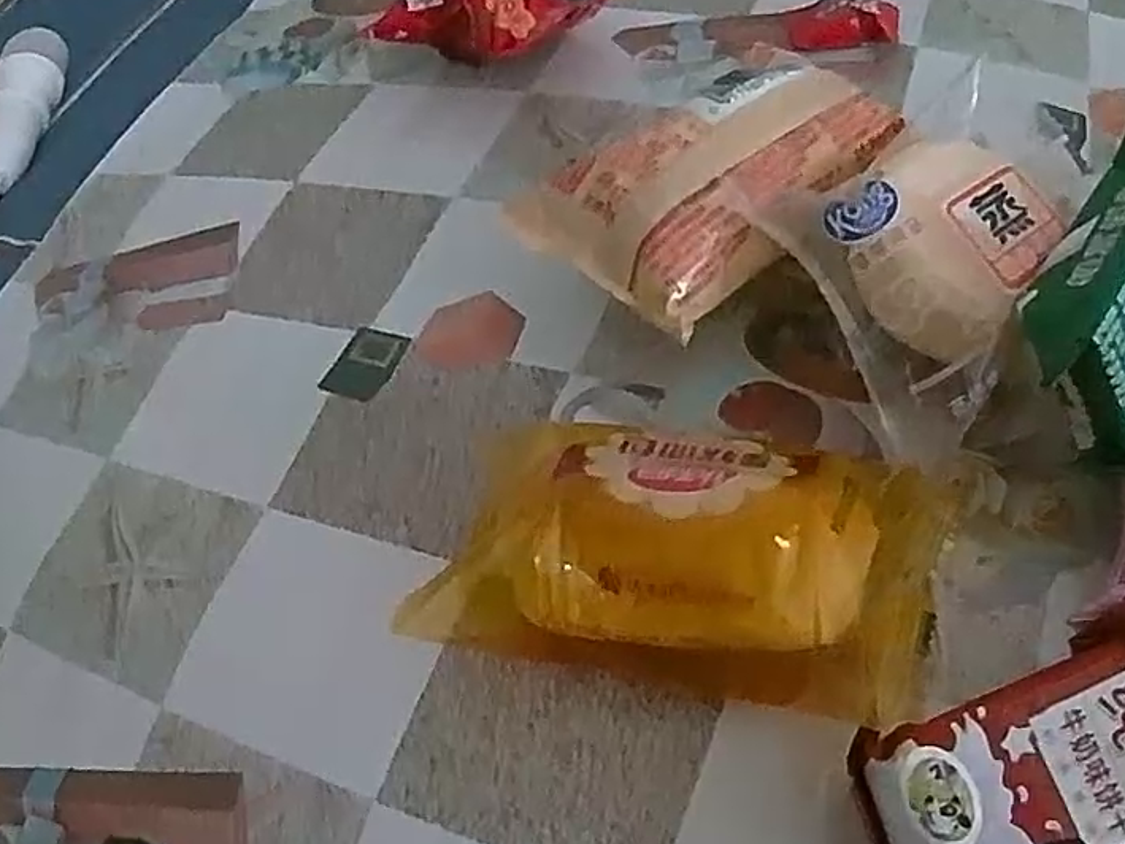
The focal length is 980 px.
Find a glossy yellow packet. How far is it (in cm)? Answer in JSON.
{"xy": [749, 570], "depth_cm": 18.6}
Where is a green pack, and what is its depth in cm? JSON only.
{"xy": [1119, 319], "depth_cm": 17.7}
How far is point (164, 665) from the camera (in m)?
0.241
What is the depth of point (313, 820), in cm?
21.5
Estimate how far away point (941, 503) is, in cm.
21.6
